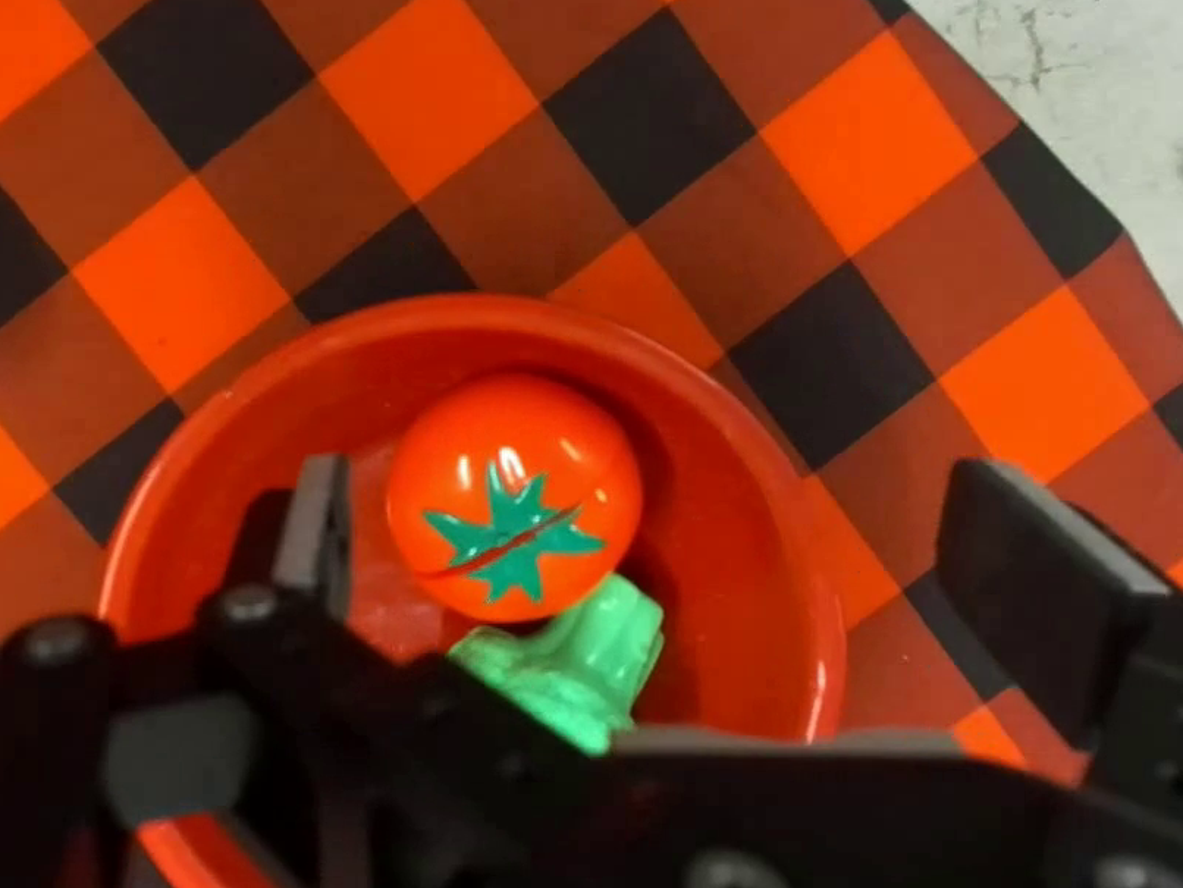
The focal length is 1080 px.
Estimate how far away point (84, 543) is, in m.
0.283
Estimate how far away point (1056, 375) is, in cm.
27.8
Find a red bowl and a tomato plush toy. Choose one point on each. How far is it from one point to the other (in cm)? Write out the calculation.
Red bowl: pixel (747, 677), depth ≈ 24.2 cm
Tomato plush toy: pixel (512, 483), depth ≈ 23.7 cm
Offset in the image plane ≈ 6.9 cm
Depth offset = 24.2 - 23.7 = 0.5 cm
Straight-line distance = sqrt(offset in the image plane^2 + depth offset^2) = sqrt(6.9^2 + 0.5^2) = 6.9 cm
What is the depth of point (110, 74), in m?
0.268
